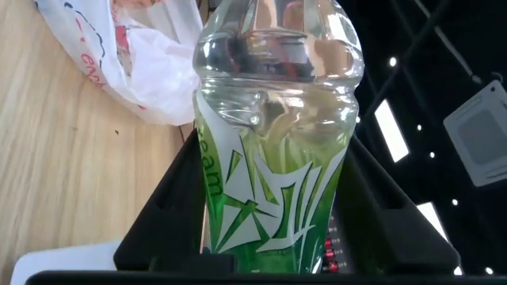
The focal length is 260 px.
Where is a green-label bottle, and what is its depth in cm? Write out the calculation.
Pixel: (274, 150)
Edge pixels: (198, 136), (351, 136)
Apparent span = 351 - 198 = 153 px
True span ~ 5.4 cm
Distance from the camera = focal length * true span / apparent span = 260 * 5.4 / 153 = 9.2 cm
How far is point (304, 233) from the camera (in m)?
0.094
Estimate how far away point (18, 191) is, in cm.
15.3
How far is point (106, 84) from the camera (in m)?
0.248
